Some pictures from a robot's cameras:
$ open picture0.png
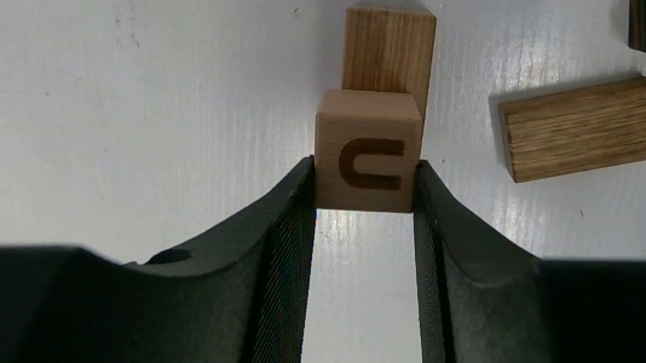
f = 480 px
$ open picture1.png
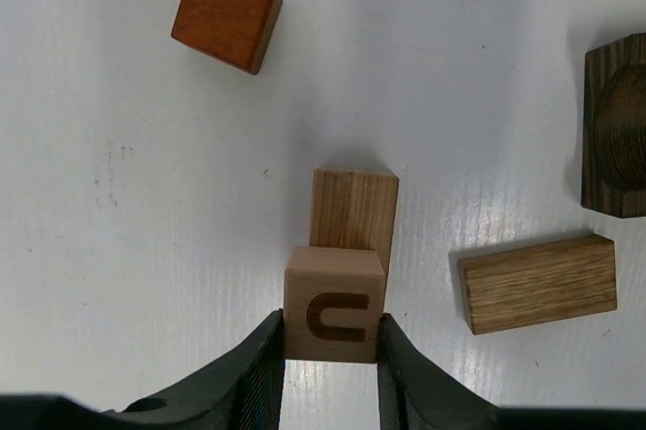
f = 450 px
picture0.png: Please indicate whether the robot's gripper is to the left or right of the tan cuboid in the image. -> left
